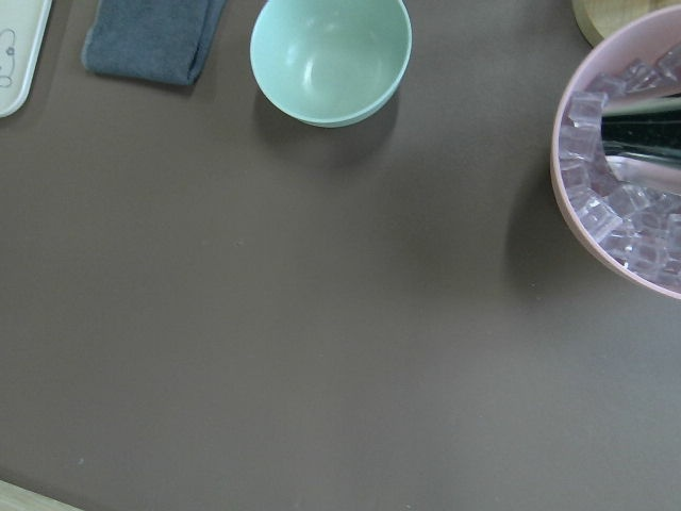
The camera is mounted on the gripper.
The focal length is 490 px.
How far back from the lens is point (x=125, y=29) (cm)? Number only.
48.9
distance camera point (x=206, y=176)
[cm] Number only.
46.6
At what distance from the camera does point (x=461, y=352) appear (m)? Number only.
0.409
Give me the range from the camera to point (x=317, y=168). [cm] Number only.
44.8
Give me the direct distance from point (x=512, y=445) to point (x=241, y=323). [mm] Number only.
250
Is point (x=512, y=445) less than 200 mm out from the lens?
No
